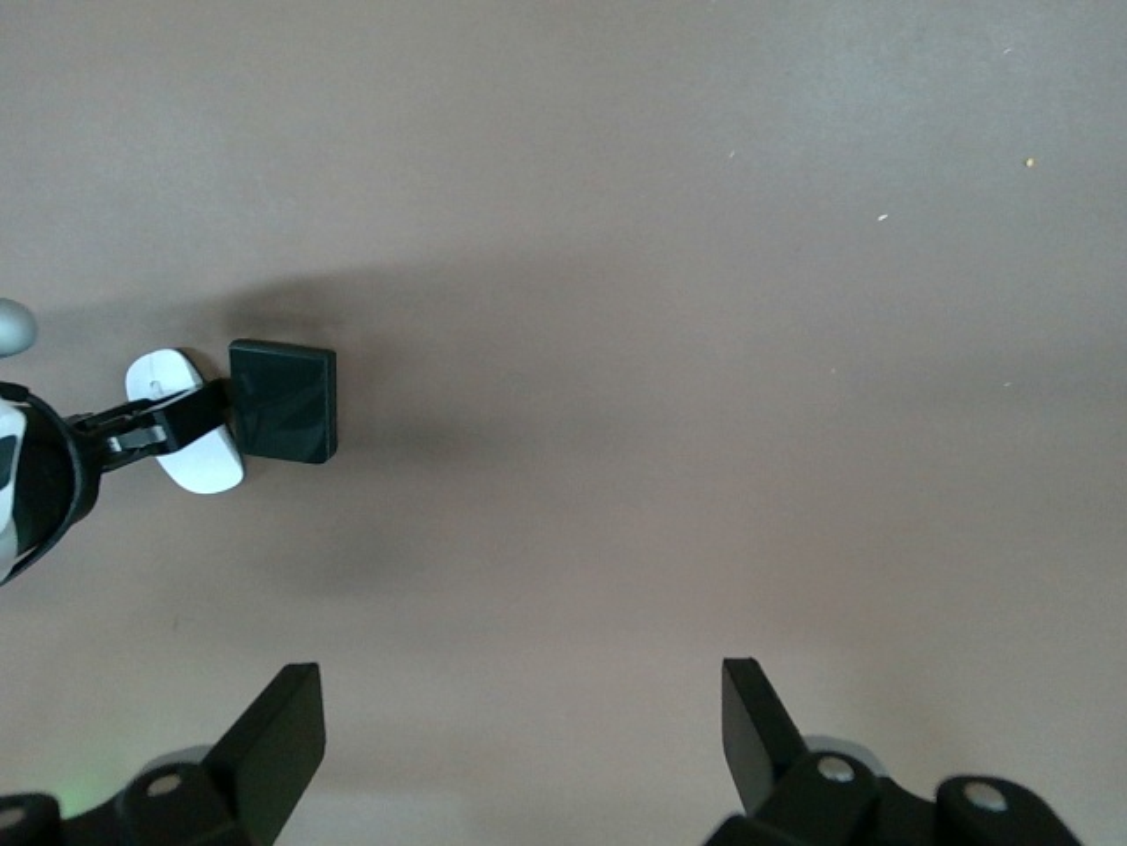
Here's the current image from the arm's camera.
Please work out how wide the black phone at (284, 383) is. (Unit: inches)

I'd estimate 2.9 in.

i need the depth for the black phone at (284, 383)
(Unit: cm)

46.6 cm from the camera.

